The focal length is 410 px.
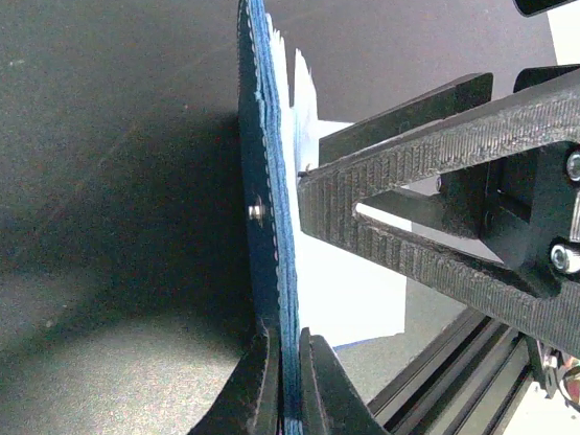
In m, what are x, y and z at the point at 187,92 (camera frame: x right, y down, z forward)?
(-0.038, -0.046, 0.151)

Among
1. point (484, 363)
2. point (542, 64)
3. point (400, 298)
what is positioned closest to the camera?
point (400, 298)

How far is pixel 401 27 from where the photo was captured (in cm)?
27.0

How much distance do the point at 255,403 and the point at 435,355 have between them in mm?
223

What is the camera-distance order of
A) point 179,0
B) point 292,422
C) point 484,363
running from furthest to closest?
point 484,363 > point 179,0 > point 292,422

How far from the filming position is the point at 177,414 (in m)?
0.13

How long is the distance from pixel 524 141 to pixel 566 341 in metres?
0.05

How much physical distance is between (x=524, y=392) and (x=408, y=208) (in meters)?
0.26

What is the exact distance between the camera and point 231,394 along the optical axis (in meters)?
0.06

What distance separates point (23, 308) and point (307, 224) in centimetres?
7.9

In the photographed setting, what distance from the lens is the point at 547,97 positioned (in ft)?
0.28

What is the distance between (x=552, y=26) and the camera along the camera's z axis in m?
0.57

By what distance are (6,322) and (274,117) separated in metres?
0.09

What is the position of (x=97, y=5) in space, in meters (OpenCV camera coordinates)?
(-0.063, -0.069, 0.131)

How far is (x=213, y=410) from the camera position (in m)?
0.06

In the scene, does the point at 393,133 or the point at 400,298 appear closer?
the point at 393,133

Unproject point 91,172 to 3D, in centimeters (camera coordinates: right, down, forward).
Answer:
(-6.1, -1.4, 12.4)

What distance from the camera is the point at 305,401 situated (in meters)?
0.06

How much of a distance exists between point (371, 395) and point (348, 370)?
0.074ft

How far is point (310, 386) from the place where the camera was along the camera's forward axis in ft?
0.22

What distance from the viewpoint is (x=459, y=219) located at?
16.5cm

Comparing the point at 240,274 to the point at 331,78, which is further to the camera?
the point at 331,78

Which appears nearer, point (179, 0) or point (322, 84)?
point (179, 0)
